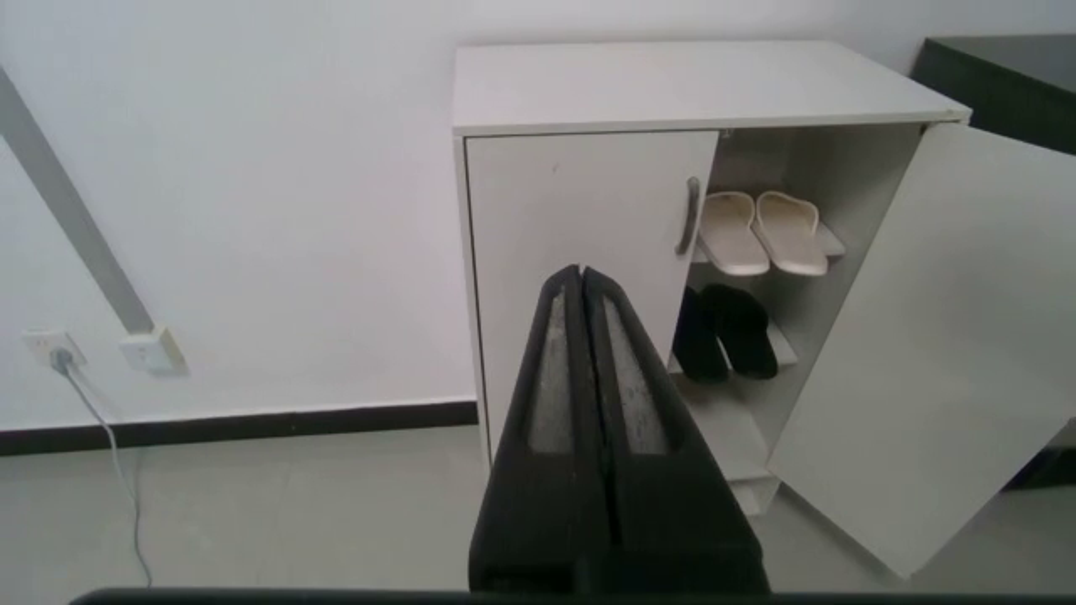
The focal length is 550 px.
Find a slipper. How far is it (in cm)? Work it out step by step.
Location: (785, 217)
Endpoints: (759, 240), (816, 229)
Size in the image = √((816 − 759)² + (240 − 229)²) = 58 px
Real size ≈ 7.9 cm
Distance = focal length × real size ÷ size in the image = 550 × 7.9 ÷ 58 = 74.9 cm
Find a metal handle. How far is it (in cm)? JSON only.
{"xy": [693, 182], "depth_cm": 53.9}
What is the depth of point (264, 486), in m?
1.062
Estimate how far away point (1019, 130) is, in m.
0.622
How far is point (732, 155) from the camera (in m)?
0.830
